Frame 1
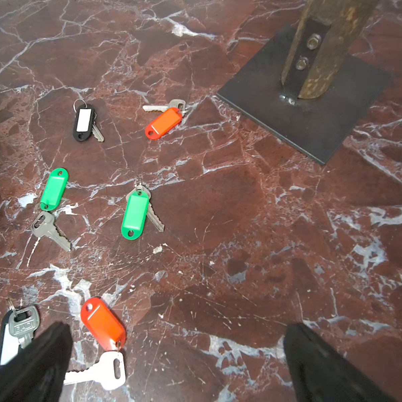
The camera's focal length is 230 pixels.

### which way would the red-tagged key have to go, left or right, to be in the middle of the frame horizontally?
right

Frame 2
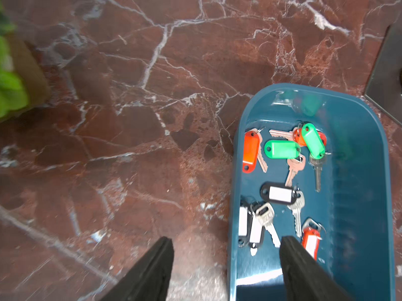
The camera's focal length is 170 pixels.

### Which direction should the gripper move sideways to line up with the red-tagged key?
right

